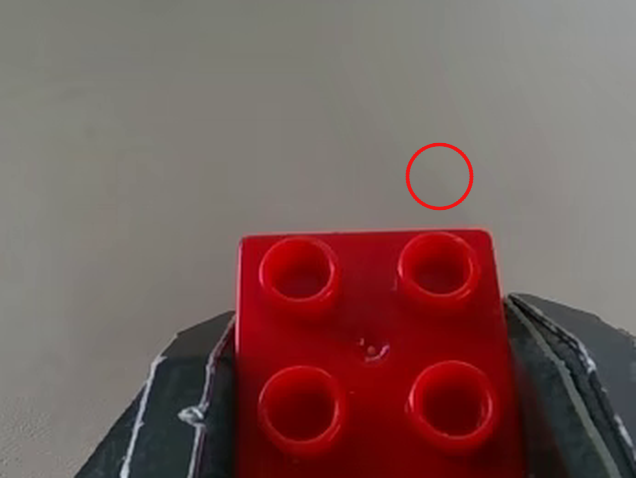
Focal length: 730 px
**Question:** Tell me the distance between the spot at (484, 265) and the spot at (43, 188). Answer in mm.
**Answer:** 85

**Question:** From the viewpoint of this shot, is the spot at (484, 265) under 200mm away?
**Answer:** Yes

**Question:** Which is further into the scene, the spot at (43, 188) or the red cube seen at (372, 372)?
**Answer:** spot at (43, 188)

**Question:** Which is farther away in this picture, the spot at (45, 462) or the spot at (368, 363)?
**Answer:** spot at (45, 462)

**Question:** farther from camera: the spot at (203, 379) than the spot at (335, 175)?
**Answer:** No

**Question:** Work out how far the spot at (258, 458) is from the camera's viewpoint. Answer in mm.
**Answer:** 76

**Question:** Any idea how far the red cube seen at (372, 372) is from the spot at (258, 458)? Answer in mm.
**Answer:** 15

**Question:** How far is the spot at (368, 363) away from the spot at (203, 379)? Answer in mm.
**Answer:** 18

